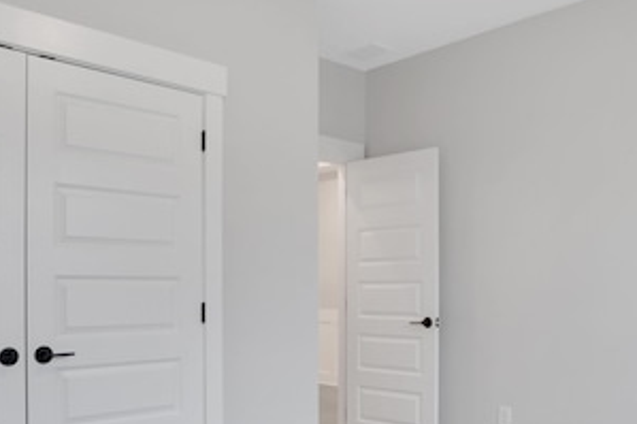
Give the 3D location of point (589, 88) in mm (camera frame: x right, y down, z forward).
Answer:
(1613, -724, 3957)

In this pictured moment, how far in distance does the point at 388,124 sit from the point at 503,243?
4.53 feet

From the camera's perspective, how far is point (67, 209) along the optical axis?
9.87 feet

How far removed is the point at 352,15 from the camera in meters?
4.33

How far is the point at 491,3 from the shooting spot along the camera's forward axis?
4102 mm

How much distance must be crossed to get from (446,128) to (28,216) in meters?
2.86

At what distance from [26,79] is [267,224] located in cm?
130

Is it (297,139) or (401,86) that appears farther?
(401,86)

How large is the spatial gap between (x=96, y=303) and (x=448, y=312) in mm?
2472

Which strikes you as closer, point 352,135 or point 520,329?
point 520,329

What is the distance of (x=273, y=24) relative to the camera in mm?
3821

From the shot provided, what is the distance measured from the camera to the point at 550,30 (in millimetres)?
4186

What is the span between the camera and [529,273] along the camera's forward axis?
13.6ft

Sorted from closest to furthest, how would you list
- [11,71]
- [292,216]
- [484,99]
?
[11,71]
[292,216]
[484,99]

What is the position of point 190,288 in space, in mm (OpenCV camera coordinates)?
(-615, 387, 3333)

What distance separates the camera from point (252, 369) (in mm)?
3518

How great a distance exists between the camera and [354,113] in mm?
5294

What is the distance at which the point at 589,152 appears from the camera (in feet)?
12.9

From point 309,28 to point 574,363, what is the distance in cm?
250

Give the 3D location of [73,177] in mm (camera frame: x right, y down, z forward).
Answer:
(-1039, -130, 3035)

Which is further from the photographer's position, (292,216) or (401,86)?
(401,86)

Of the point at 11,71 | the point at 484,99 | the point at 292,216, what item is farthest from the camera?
the point at 484,99

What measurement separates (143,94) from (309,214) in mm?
1087
